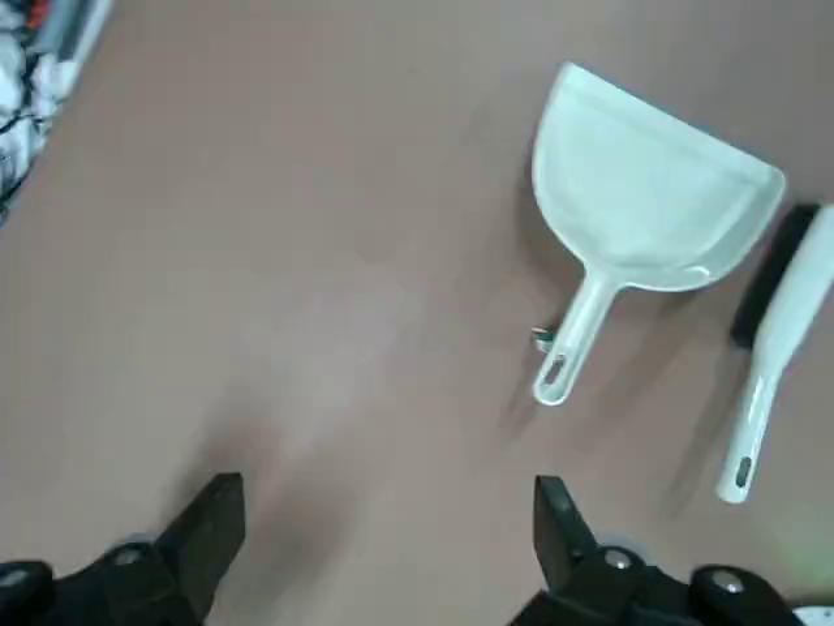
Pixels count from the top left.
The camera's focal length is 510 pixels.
How far must I translate sideways so my jaws align with the handle at <592, 303> (centimetres)? Reply in plain English.

Should be 16.1 cm right.

depth of the handle at <592, 303>
In centimetres, please. Reply in plain English.

Looks like 46.1 cm.

how much do i slide the jaws over and up or down so they're lined up on the dustpan at <658, 205>
In centimetres, please. Reply in plain English.

Move 23.5 cm right and 11.9 cm up.

Forward gap along the approach axis between gripper tips and the dustpan at <658, 205> (centimetres)? Reply in plain English.

That'd be 35.6 cm.

Using the camera on my hand, how far up or down is the handle at <592, 303> from where I point (centimetres)? Reply in plain English.

2.7 cm up relative to the gripper axis.

